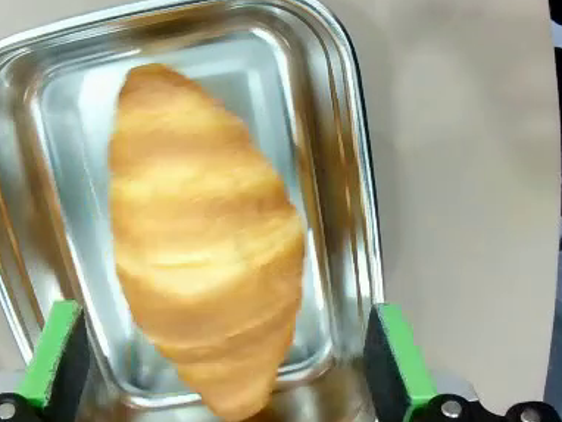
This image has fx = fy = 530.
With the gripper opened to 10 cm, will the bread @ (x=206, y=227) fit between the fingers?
Yes
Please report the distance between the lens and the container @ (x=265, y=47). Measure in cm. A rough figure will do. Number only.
20
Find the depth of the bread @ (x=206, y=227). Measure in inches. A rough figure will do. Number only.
7
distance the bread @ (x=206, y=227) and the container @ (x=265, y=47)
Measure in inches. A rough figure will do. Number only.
3
